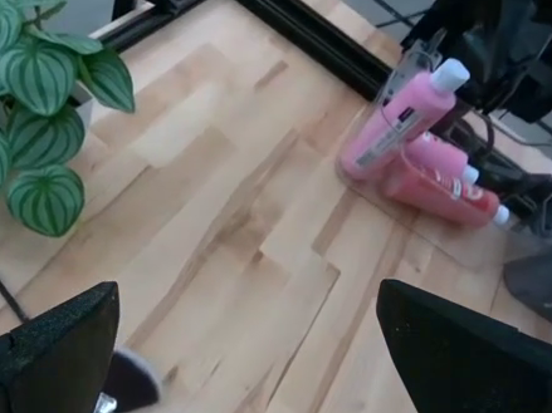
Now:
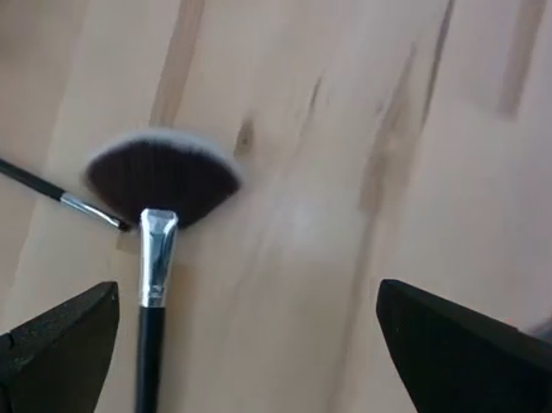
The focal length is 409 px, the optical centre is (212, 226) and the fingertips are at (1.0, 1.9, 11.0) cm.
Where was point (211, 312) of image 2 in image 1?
out of view
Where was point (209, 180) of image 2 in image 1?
[143, 389]
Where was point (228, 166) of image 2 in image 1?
[156, 387]
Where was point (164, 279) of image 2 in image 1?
out of view
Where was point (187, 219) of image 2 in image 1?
[121, 408]
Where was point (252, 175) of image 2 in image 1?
[167, 398]
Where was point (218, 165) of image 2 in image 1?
[151, 383]
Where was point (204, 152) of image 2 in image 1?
[148, 374]
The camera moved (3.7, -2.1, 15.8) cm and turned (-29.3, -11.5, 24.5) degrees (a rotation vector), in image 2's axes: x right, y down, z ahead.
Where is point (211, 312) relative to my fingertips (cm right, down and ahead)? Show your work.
Same point in image 1: out of view, so can't triangulate
Estimated depth ~ 19.7 cm
Right of the camera = (x - centre x) * depth / focal length = (211 - 212) * 19.7 / 409 = 0.0 cm
Down from the camera = (y - centre y) * depth / focal length = (312 - 226) * 19.7 / 409 = 4.1 cm
Offset = (right, down, depth) - fingertips = (0.0, 4.1, 19.7) - (1.0, 1.9, 11.0) = (-1.0, 2.2, 8.7) cm
If I closed now, would that point be between the fingertips? no
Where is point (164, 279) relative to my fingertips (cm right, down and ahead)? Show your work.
Same point in image 1: out of view, so can't triangulate
Estimated depth ~ 19.1 cm
Right of the camera = (x - centre x) * depth / focal length = (164 - 212) * 19.1 / 409 = -2.2 cm
Down from the camera = (y - centre y) * depth / focal length = (279 - 226) * 19.1 / 409 = 2.5 cm
Offset = (right, down, depth) - fingertips = (-2.2, 2.5, 19.1) - (1.0, 1.9, 11.0) = (-3.2, 0.6, 8.1) cm
If I closed now, would that point be between the fingertips? no
